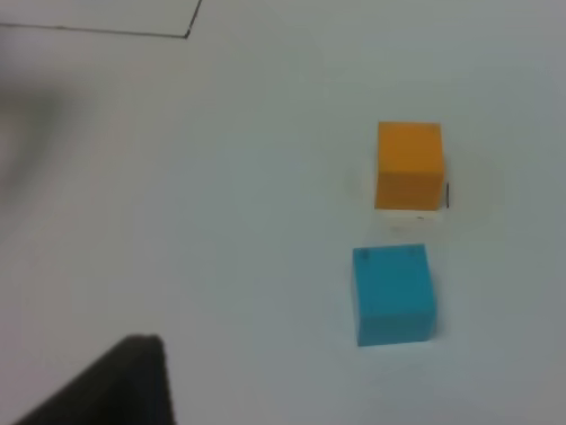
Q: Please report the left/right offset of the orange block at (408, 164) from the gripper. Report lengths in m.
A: right 0.027m
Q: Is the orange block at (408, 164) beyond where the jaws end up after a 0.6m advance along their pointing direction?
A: no
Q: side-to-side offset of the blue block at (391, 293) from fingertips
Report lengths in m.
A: right 0.014m
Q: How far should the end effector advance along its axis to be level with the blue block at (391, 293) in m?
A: 0.211m
